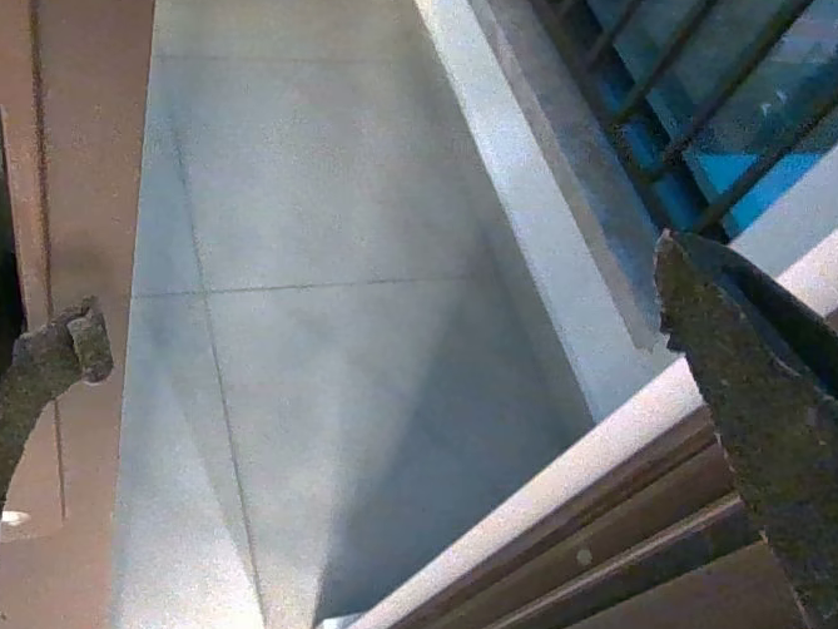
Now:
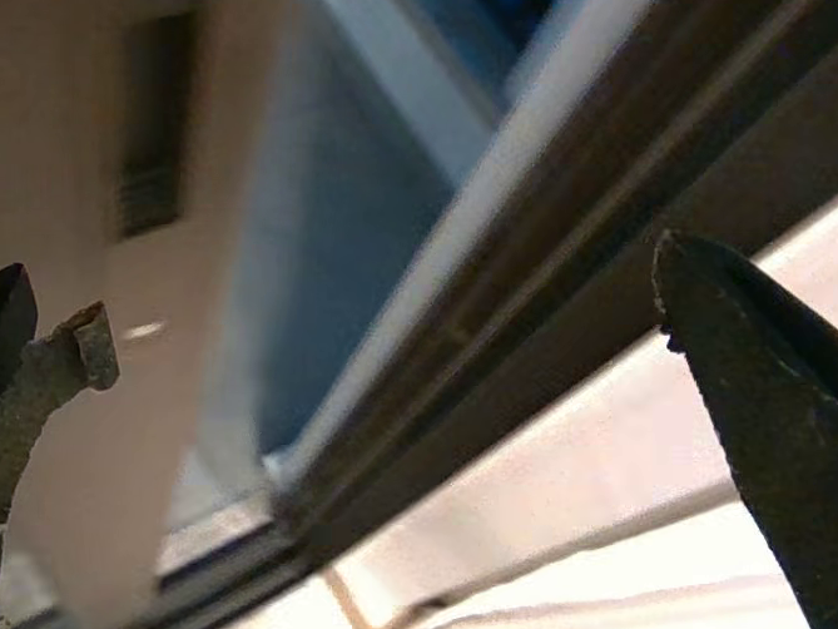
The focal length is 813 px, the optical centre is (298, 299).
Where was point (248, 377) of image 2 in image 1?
[326, 530]
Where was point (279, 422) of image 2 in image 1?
[352, 586]
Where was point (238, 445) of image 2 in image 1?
[297, 598]
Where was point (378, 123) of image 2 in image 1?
[518, 309]
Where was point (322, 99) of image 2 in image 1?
[467, 272]
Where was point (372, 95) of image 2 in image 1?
[518, 281]
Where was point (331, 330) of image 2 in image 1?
[422, 504]
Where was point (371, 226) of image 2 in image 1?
[487, 409]
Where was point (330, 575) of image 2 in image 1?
out of view
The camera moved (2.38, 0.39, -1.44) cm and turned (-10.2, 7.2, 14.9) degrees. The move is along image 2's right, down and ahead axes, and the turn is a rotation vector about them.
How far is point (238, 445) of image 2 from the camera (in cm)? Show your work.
Same point in image 1: (297, 598)
Lens distortion: small
Without the rotation = (297, 598) rotated by (10.2, -7.2, -14.9) degrees = (253, 448)
Parallax in x = 253 - 238 = 15 px
Pixels from centre = 253 - 298 = -45 px
Depth = (focal length · move right - pixels from centre · move ahead) / parallax = (813 · 2.38 - (-45) · (-1.44)) / 15 = (1934.94 - 64.8) / 15 = 1870.14 / 15 = 124.7 cm
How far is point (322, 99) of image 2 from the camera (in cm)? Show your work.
Same point in image 1: (467, 272)
Lens distortion: small
Without the rotation = (467, 272) rotated by (10.2, -7.2, -14.9) degrees = (335, 98)
Parallax in x = 335 - 322 = 13 px
Pixels from centre = 335 - 298 = 37 px
Depth = (focal length · move right - pixels from centre · move ahead) / parallax = (813 · 2.38 - 37 · (-1.44)) / 13 = (1934.94 - (-53.28)) / 13 = 1988.22 / 13 = 152.9 cm
